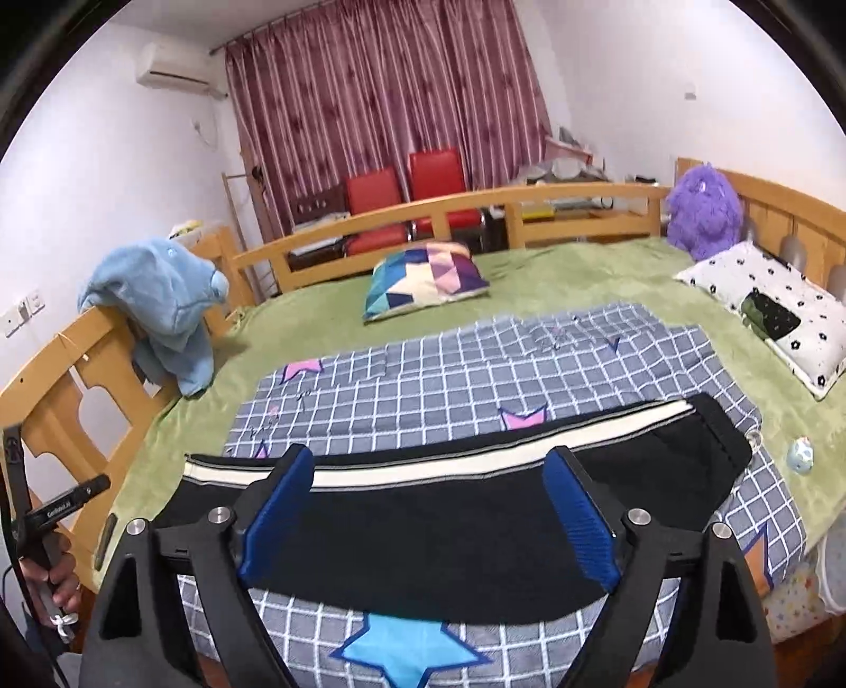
Operator: compared to the blue plush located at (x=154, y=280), is the patchwork pillow located at (x=436, y=273) closer to or farther from the camera?
Robot: farther
Operator: Is the patchwork pillow located at (x=436, y=273) less than 60 centimeters wide from edge to edge? Write 1 for yes and 0 for no.
Robot: 1
Operator: With respect to the patchwork pillow located at (x=436, y=273), is the blue plush on the right or the left as seen in the photo?
Robot: left
